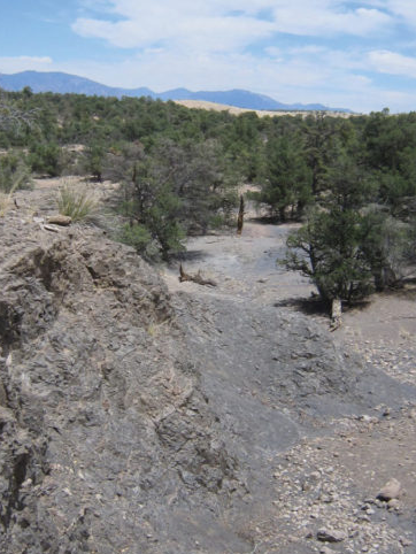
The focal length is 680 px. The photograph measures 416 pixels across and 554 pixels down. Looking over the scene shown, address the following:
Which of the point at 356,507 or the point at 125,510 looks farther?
the point at 356,507

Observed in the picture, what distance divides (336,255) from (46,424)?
36.4 feet

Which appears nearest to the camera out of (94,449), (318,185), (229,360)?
(94,449)

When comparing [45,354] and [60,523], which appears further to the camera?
[45,354]

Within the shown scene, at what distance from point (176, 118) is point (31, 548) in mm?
47056

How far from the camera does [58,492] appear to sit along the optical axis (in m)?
5.20

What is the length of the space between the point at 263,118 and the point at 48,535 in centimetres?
5822

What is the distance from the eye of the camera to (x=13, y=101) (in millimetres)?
7078

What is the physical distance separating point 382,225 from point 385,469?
8.80 meters

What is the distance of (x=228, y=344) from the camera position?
10.6 meters

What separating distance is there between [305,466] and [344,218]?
835 cm

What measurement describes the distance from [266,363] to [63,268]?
4608 millimetres

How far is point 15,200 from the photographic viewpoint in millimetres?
8000

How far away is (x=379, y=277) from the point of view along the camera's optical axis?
16.6 meters

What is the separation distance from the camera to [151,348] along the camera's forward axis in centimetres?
741

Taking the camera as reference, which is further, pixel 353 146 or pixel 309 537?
pixel 353 146

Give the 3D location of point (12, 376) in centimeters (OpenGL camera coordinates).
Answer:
(-164, -83, -567)

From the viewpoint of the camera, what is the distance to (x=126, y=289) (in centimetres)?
760

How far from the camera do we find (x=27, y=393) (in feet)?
18.8

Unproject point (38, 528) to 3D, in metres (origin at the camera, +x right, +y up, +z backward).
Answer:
(-1.12, -1.65, -4.50)

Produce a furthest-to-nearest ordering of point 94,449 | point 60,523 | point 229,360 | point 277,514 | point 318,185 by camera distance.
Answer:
point 318,185
point 229,360
point 277,514
point 94,449
point 60,523

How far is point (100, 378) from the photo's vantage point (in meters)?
6.54

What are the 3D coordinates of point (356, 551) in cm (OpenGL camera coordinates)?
(145, -266, -665)
